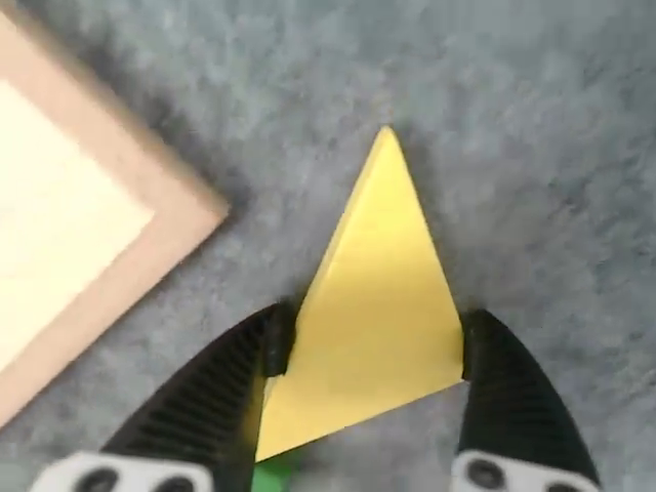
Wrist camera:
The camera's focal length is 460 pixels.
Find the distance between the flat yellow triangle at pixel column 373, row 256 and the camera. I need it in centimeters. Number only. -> 10.0
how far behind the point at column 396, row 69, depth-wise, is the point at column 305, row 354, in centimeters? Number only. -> 2.3
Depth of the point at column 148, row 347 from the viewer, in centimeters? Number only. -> 11.9
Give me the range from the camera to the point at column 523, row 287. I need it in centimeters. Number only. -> 11.0
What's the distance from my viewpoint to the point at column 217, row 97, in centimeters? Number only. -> 9.2
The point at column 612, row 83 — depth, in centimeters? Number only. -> 9.0
